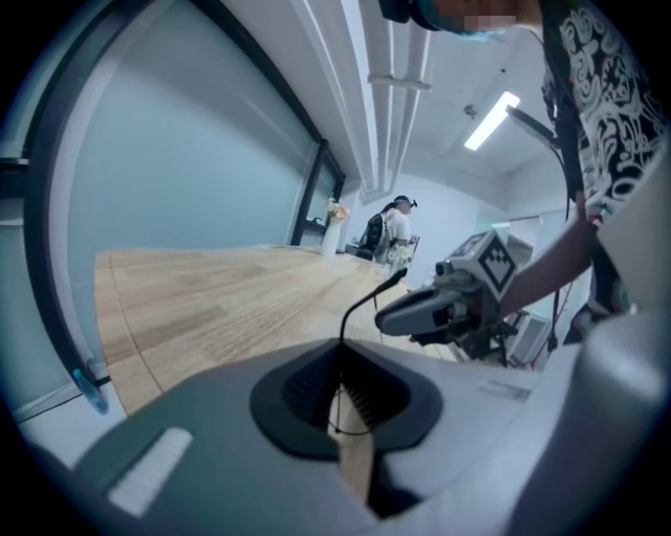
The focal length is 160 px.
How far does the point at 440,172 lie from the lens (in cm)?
283.6

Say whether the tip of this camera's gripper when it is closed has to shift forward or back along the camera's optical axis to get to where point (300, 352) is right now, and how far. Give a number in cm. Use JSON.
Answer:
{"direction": "back", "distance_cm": 2.3}

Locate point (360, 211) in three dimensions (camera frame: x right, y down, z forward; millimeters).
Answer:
(509, -1087, 3338)

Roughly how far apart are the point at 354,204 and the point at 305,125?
1393 mm

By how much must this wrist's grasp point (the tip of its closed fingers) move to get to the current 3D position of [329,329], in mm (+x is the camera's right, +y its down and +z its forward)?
(-19, 57, 136)

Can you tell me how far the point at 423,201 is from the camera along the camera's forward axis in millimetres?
2996

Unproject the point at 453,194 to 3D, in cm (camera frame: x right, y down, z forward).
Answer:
(251.9, -146.3, 281.1)

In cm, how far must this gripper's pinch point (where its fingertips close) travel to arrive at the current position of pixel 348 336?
14.5

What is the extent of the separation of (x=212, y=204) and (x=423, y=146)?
405.1 centimetres

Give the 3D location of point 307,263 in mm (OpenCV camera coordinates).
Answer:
(-120, 7, 648)

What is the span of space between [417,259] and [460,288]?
10.959 feet

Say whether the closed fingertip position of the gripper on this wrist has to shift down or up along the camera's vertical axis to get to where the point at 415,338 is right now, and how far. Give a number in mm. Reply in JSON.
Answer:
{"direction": "down", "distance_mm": 56}

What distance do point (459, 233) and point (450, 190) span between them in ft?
3.212

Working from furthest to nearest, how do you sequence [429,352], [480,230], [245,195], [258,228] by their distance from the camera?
1. [480,230]
2. [258,228]
3. [245,195]
4. [429,352]

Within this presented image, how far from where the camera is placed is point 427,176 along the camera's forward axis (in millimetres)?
2923

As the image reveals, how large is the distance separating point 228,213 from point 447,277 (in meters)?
1.081

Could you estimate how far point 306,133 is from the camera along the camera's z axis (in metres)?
1.220

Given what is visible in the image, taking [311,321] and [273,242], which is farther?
[273,242]

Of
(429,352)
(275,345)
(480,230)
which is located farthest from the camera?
(480,230)

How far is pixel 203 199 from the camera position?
2.129 ft

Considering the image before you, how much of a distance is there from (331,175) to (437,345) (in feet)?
7.633

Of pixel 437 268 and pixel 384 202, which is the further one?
pixel 384 202

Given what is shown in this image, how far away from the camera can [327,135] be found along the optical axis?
1319 mm

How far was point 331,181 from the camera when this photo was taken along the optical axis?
2.171m

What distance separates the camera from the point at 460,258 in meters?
0.173

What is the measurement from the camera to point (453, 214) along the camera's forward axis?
285.0 centimetres

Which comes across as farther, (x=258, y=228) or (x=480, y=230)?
(x=480, y=230)
